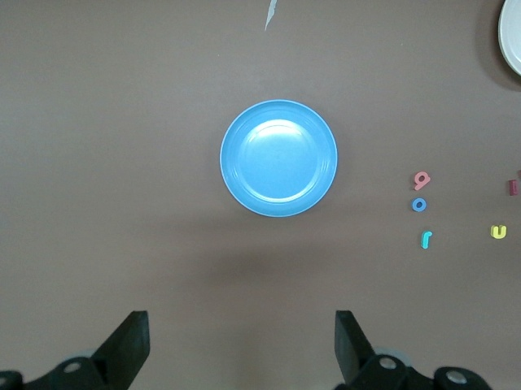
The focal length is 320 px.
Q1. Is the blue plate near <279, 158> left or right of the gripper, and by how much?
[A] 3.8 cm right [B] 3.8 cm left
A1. A

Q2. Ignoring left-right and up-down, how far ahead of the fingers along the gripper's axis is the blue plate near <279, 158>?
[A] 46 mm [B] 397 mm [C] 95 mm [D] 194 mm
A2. B

